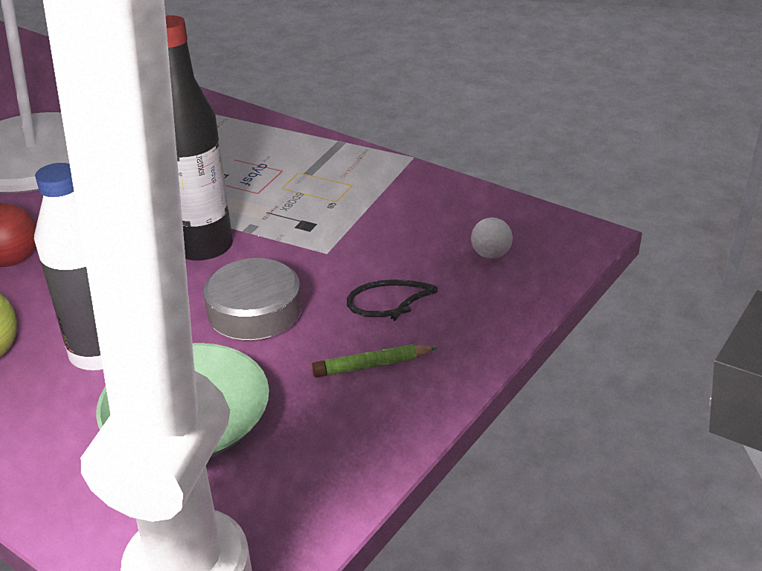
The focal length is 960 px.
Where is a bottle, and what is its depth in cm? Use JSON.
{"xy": [196, 155], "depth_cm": 87.1}
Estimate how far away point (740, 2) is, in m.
3.44
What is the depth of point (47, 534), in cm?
67.3
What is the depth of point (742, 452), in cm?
174.7
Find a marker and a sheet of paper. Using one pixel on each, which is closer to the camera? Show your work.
Marker: pixel (368, 360), depth ≈ 79.8 cm
Sheet of paper: pixel (299, 182), depth ≈ 105.3 cm
Depths: 79.8 < 105.3
Closer: marker
